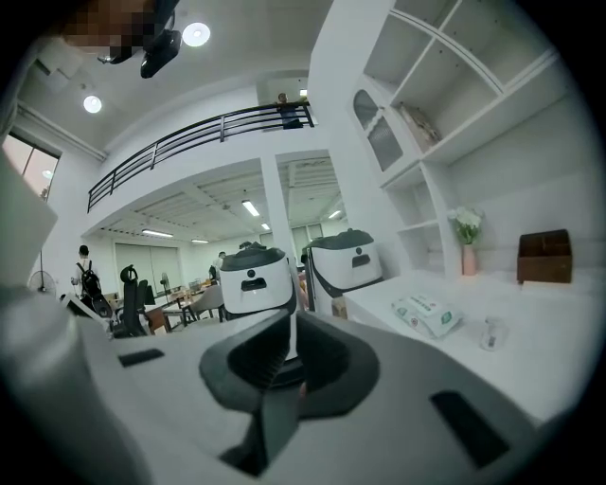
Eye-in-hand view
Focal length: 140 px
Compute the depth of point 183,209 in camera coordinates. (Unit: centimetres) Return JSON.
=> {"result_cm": 277.1}
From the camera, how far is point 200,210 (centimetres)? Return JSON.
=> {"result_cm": 309.5}
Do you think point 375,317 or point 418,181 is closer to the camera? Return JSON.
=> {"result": "point 375,317"}
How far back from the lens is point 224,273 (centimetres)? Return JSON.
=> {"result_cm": 91.6}
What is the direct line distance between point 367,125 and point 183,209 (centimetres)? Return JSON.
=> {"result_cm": 373.6}
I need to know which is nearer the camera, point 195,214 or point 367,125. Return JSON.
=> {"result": "point 367,125"}
